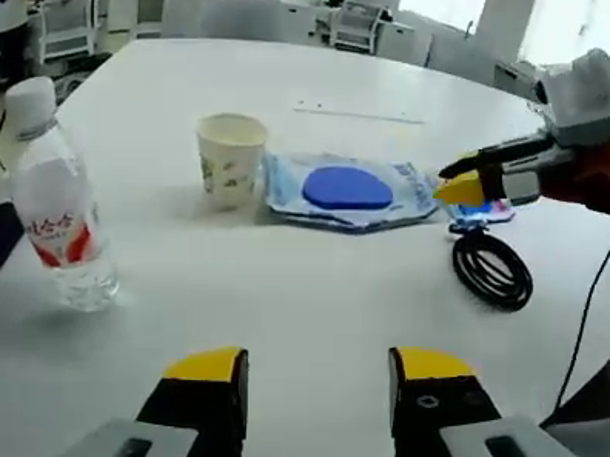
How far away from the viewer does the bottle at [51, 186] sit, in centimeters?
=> 13.1 centimeters
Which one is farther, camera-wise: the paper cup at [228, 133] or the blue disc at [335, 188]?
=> the blue disc
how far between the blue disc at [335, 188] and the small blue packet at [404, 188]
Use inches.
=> 3.7 inches
